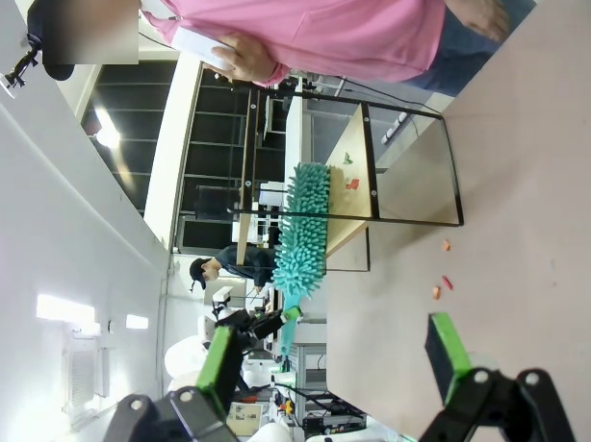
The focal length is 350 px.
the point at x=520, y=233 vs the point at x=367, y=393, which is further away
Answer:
The point at x=367, y=393
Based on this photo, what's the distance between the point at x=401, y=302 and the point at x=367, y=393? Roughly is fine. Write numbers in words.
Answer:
Thirty centimetres
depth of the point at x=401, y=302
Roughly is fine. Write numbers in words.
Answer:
Seventy-two centimetres
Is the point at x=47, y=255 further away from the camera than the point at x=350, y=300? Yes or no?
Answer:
Yes
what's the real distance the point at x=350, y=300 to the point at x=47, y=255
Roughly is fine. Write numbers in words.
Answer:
Two hundred fifty centimetres
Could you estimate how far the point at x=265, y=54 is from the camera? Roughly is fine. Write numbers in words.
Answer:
Sixty-two centimetres
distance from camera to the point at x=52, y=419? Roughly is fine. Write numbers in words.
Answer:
Two hundred nine centimetres
